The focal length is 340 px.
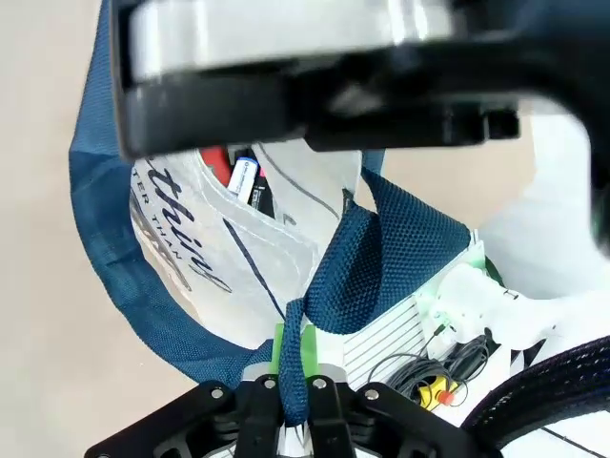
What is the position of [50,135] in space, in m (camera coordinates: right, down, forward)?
(-0.261, -0.112, 0.260)

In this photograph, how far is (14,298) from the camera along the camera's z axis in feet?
0.91

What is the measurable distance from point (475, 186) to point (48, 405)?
73.5 cm

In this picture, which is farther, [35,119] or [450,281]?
[450,281]

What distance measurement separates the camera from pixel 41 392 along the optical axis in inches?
12.27

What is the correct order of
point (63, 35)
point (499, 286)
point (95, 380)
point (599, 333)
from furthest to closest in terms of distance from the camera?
point (499, 286)
point (599, 333)
point (95, 380)
point (63, 35)

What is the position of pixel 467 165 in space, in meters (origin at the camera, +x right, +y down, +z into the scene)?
(0.259, -0.136, 0.522)

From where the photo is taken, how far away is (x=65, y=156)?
27.4 centimetres

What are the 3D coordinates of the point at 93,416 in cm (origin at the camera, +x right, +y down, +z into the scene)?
(-28.8, 22.3, 35.2)

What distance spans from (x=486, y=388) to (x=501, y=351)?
0.423 ft

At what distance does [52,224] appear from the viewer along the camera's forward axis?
0.28 m

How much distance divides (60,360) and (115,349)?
0.251ft

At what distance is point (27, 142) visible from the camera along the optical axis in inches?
9.81

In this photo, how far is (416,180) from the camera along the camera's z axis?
47.9 cm

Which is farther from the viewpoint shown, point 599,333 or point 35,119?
point 599,333

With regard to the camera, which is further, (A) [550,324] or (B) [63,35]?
(A) [550,324]

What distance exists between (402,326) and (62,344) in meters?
0.69

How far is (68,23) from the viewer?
0.23m

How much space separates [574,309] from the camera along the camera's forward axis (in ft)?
1.74

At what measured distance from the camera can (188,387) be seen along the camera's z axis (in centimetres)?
40.6

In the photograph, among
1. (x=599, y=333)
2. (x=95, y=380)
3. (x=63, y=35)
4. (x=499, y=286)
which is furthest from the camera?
(x=499, y=286)

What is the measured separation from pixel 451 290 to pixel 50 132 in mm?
800

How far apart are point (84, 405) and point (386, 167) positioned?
51.3cm
